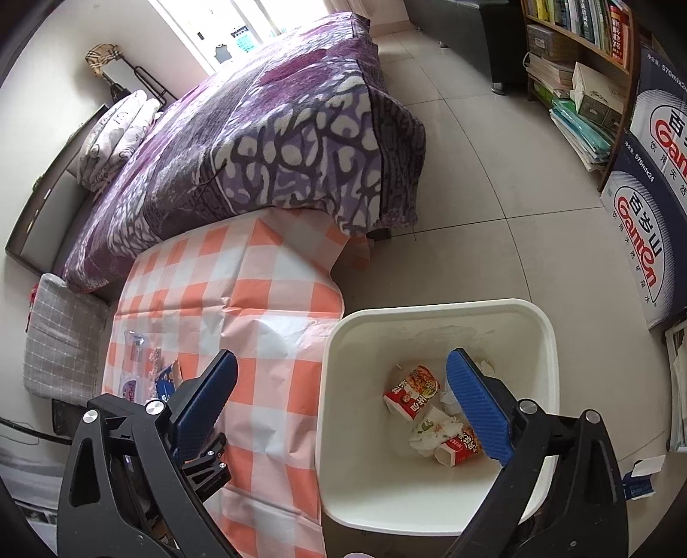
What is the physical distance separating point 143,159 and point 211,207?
0.762m

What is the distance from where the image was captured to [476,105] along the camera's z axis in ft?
2.319

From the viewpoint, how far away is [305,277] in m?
0.343

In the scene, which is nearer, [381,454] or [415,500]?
[415,500]

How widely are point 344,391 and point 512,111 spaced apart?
38.92 inches

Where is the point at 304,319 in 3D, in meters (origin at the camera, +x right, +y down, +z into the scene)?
(-0.046, 0.046, 0.302)

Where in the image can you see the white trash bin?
[430, 507]

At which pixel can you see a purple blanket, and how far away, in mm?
[279,129], 346 mm

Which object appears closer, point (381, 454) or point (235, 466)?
point (235, 466)

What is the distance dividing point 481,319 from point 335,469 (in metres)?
0.214

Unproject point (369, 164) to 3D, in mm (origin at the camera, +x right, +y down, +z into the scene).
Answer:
(37, -169, 359)

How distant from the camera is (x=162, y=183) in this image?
1.480ft

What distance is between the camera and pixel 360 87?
32.7 cm

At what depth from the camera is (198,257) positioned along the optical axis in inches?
16.14

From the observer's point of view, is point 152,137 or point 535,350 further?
point 152,137

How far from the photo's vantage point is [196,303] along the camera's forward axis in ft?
1.160

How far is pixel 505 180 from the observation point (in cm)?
55.4

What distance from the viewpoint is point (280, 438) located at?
0.228 m

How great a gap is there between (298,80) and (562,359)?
0.735 meters
